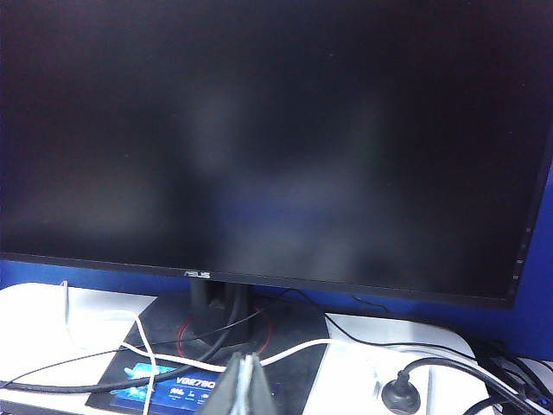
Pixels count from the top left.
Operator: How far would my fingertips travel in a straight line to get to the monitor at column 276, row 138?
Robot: The monitor at column 276, row 138 sits 267 mm from the gripper's fingertips.
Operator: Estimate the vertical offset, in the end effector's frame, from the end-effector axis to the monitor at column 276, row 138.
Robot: For the arm to point straight at the monitor at column 276, row 138, its up/down shift in the end effector's frame is 48 mm down.
